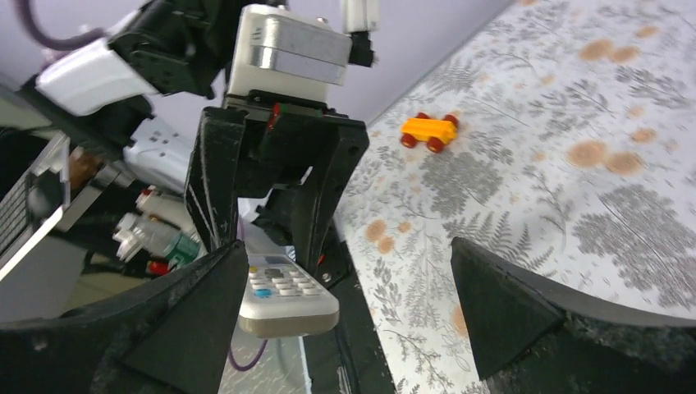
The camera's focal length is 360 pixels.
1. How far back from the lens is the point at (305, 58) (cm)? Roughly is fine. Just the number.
16
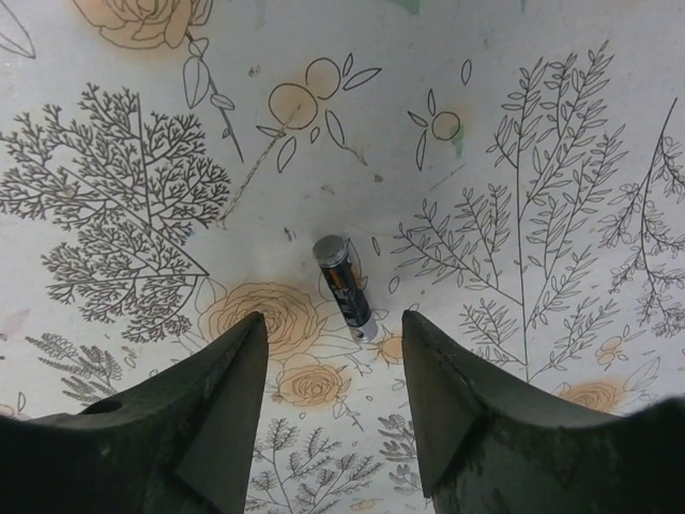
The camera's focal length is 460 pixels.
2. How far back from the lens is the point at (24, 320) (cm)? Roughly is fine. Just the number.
14
